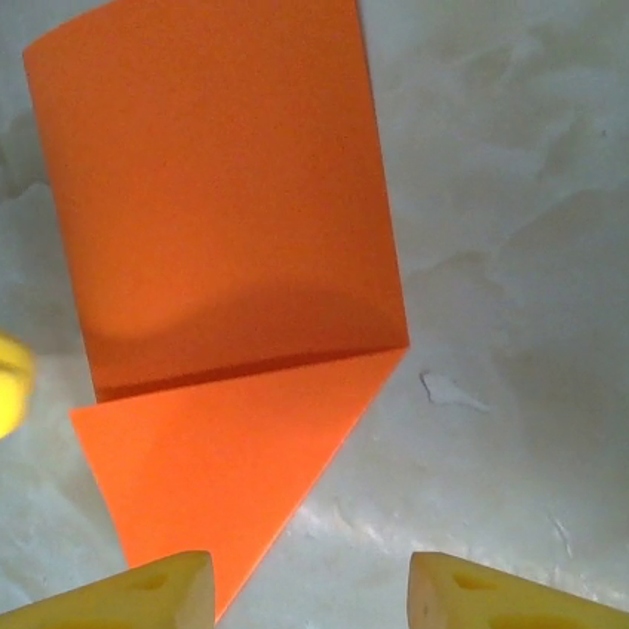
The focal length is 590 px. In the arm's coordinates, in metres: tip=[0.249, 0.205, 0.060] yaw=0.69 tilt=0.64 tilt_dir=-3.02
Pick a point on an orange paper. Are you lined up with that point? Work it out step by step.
Orange paper: at (208, 128)
Going straight down, the gripper lands at: (427, 489)
Error right in the image ≈ -0.060 m
Error up in the image ≈ 0.088 m
Image right, in the arm's axes = (cos(yaw), sin(yaw)) = (cos(0.69), sin(0.69)) = (0.771, 0.637)
Image up, in the arm's axes = (-sin(yaw), cos(yaw)) = (-0.637, 0.771)
Move = error right × image right + error up × image up = -0.060 × (0.771, 0.637) + 0.088 × (-0.637, 0.771) = (-0.102, 0.030) m
New position = tip + move = (0.249, 0.205) + (-0.102, 0.030) = (0.147, 0.235) m
Length of the move = √((-0.102)² + 0.030²) = 0.106 m
Lined up (within 0.02 m)? 0.106 ≥ 0.02, so no
